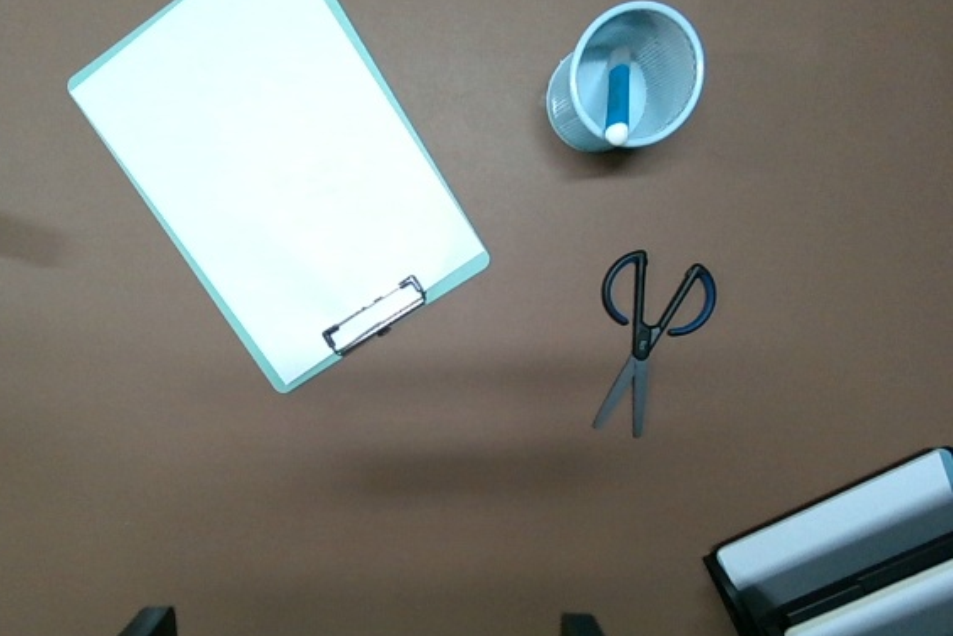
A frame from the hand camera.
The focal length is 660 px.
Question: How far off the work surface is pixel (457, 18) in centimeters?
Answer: About 0.0 cm.

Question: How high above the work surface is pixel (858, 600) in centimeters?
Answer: About 11.6 cm.

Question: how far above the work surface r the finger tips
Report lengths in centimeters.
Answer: About 42.4 cm.

